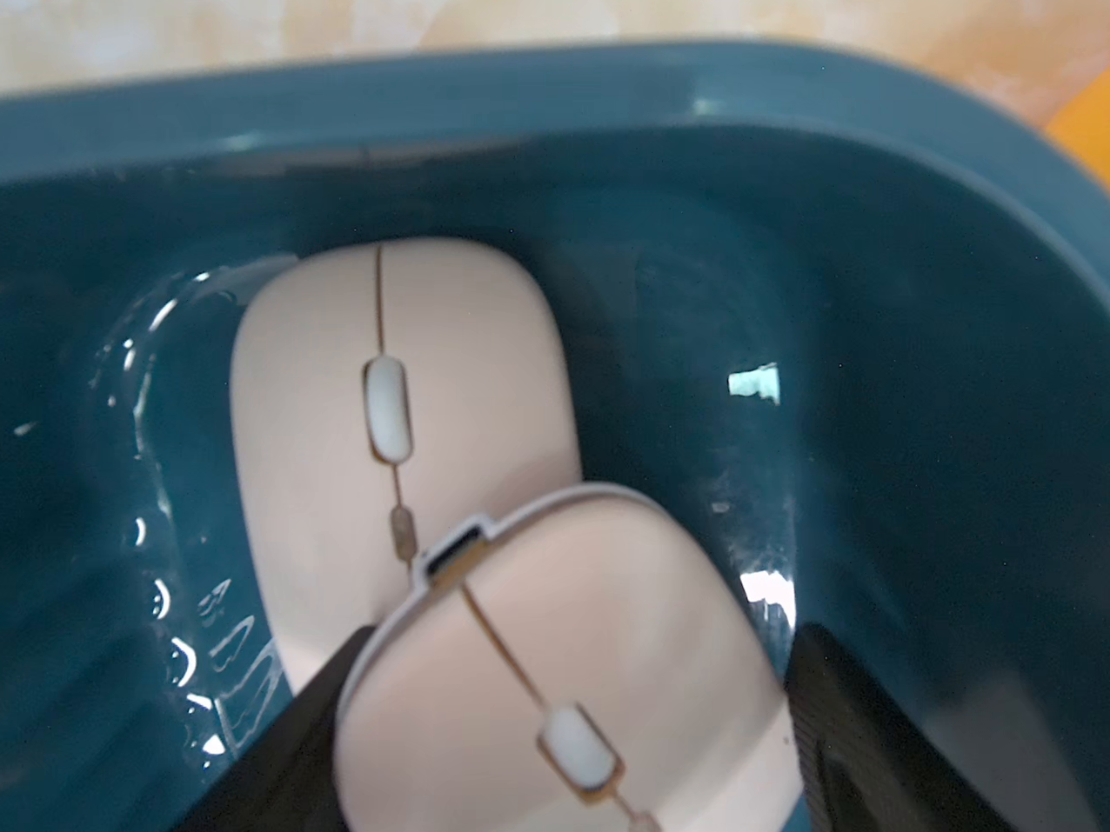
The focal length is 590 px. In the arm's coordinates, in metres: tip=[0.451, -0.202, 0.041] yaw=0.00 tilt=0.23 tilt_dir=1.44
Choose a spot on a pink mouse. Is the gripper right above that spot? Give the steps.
Pink mouse: pixel (580, 733)
Spot straight below the gripper: (595, 662)
Error right in the picture: about -0.003 m
Error up in the picture: about 0.005 m (measured in the arm's xy plane; from this camera angle, the point appears below the landing spot)
Picture right, in the arm's axes = (cos(yaw), sin(yaw)) = (cos(0.00), sin(0.00)) = (1.000, 0.000)
Picture up, in the arm's axes = (-sin(yaw), cos(yaw)) = (0.000, 1.000)
Move = error right * picture right + error up * picture up = -0.003 * (1.000, 0.000) + 0.005 * (0.000, 1.000) = (-0.003, 0.005) m
New position = tip + move = (0.451, -0.202) + (-0.003, 0.005) = (0.448, -0.197) m
Length of the move = sqrt((-0.003)^2 + 0.005^2) = 0.006 m
Lined up (within 0.02 m)? 0.006 < 0.02, so yes
